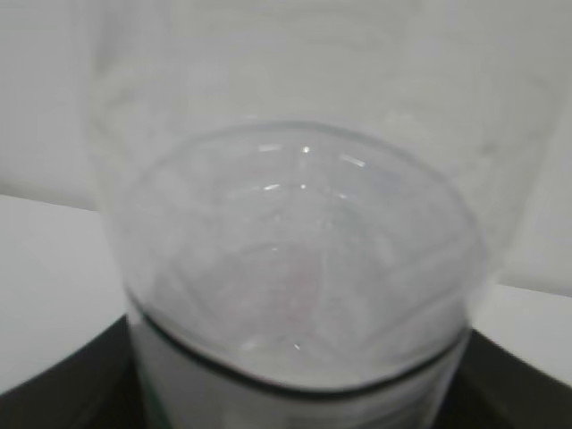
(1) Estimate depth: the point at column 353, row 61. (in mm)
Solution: ~308 millimetres
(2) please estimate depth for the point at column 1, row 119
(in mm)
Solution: ~397 millimetres
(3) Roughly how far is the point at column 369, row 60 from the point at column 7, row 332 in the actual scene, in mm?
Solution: ~300 millimetres
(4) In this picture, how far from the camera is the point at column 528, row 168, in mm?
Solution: ~340 millimetres
